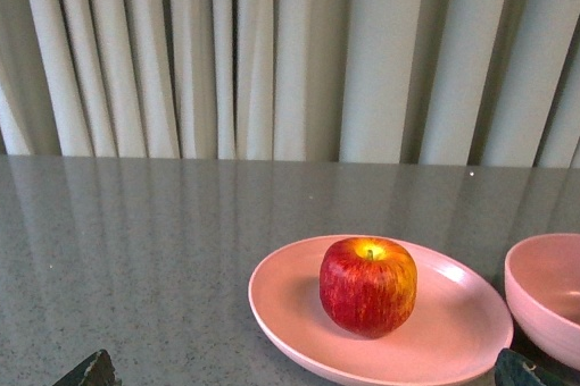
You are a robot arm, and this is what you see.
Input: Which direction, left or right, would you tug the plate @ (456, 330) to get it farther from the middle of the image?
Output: right
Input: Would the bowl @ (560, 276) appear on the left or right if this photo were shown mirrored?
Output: left
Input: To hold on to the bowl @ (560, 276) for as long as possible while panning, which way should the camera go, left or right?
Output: right
